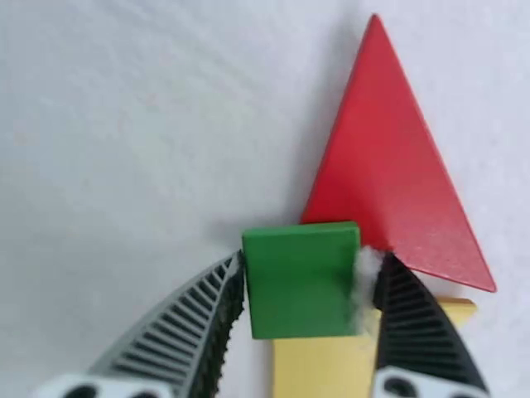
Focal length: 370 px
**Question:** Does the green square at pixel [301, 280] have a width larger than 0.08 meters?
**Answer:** no

